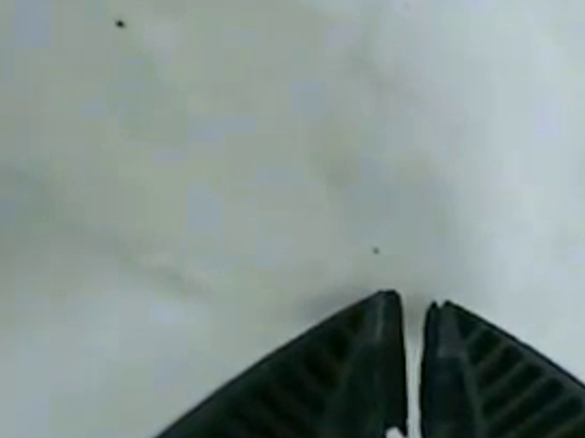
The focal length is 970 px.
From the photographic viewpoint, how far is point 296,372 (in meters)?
0.105

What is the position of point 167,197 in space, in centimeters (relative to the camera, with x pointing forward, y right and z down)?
(11.8, -1.4, -0.3)

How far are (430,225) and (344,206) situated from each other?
0.41 inches

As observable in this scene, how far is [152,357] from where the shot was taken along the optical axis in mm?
130

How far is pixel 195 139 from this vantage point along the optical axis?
0.113 meters

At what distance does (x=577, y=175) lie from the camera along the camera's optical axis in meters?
0.107

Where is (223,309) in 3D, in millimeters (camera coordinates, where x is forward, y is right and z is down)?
(125, -8, 11)

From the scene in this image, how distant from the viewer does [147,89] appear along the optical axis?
0.364ft

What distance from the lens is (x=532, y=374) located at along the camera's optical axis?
0.101 meters

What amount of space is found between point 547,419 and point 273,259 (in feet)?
0.132

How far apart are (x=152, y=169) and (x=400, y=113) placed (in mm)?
30

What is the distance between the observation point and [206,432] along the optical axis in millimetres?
98

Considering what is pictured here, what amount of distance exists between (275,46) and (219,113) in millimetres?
11

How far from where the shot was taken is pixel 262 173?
0.373 feet

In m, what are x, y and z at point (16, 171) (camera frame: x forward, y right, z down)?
(0.120, -0.032, -0.006)

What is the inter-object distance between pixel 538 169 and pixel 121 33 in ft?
0.157

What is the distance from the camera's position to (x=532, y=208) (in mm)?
110
